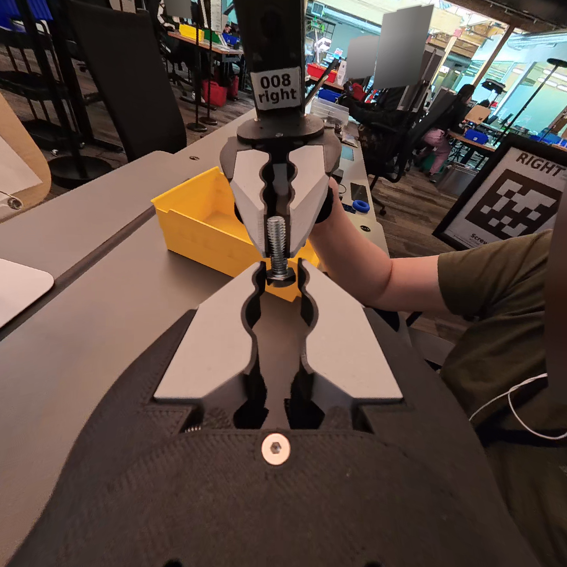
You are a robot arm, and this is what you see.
(1) For the spot at pixel [55, 211] and the spot at pixel [294, 265], whose distance to the camera is larger?
A) the spot at pixel [294, 265]
B) the spot at pixel [55, 211]
Solution: B) the spot at pixel [55, 211]
(2) Quick check: how far is the spot at pixel [55, 211] from the spot at pixel [414, 216]?
A) 370.4 inches
B) 122.9 inches
C) 213.3 inches
Solution: B) 122.9 inches
(3) In this picture, how far from the camera is the spot at pixel [414, 216]?
A) 109.6 inches
B) 166.2 inches
Solution: A) 109.6 inches
(4) Distance from the spot at pixel [189, 427] to the spot at pixel [518, 397]?
A) 57.6 inches
B) 30.4 inches
C) 109.2 inches
D) 16.0 inches
Solution: D) 16.0 inches
(5) Which is the more distant of the spot at pixel [518, 397] and the spot at pixel [529, 80]?
A) the spot at pixel [529, 80]
B) the spot at pixel [518, 397]
Solution: A) the spot at pixel [529, 80]
(6) What is the true 3D distance from the spot at pixel [294, 265] to the spot at pixel [529, 80]?
A) 145.7 inches
B) 290.1 inches
Solution: B) 290.1 inches
(7) Tell me how far into the scene the spot at pixel [203, 128] sits, measured from the camera.
A) 117.4 inches
B) 27.4 inches
C) 56.7 inches
D) 13.2 inches
Solution: A) 117.4 inches
(8) Tell me the distance from the viewpoint to the spot at pixel [189, 427].
A) 1.2 inches
B) 2.3 inches
Solution: B) 2.3 inches
